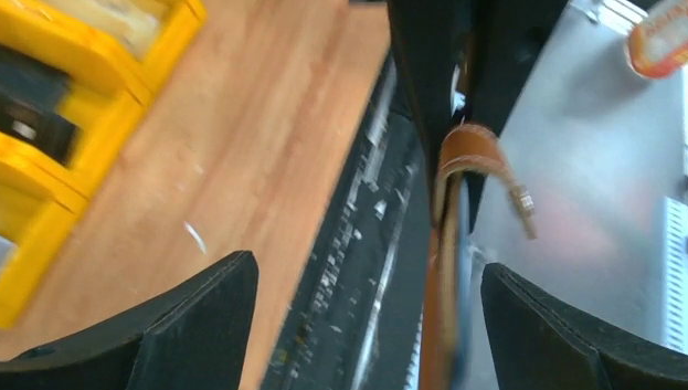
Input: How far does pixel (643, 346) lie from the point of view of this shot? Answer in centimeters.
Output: Around 8 cm.
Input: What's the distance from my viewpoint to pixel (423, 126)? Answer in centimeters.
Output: Around 15 cm.
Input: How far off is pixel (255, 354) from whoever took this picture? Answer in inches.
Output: Around 18 in.
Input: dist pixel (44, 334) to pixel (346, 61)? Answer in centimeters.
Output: Around 43 cm.
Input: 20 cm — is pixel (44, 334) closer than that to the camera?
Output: No.
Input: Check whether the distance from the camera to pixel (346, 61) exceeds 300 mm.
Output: Yes.
